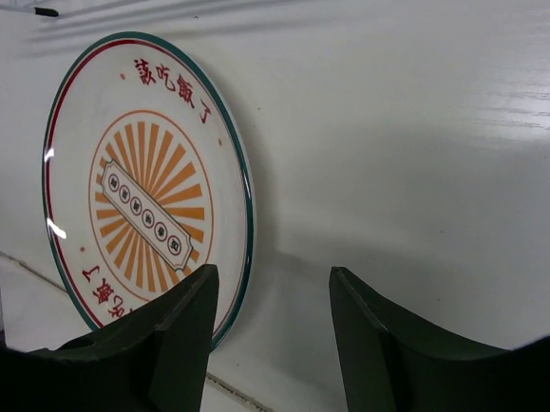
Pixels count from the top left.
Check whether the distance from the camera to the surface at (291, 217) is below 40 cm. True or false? True.
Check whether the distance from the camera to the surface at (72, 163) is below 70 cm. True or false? True.
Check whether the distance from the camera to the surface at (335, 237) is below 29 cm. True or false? True.
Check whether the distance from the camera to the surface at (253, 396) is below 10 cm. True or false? False.
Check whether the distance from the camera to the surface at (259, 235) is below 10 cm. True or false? False.
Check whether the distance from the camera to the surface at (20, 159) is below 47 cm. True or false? True.
